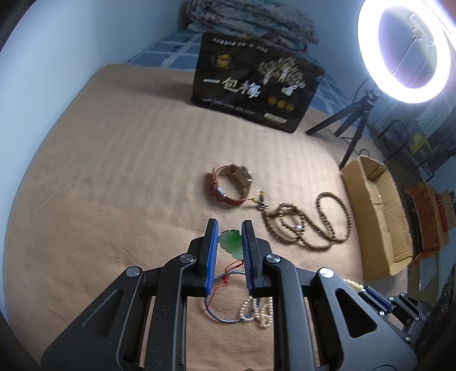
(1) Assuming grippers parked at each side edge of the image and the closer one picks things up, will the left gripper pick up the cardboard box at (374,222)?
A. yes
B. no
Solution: B
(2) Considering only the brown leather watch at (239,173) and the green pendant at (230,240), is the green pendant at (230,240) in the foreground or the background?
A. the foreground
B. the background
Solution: A
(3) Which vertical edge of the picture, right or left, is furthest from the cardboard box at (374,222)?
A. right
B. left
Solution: B
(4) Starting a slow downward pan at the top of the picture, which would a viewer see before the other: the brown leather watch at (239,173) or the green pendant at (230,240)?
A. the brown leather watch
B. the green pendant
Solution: A
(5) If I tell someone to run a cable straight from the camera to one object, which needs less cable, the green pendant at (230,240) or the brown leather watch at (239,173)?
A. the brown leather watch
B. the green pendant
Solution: B
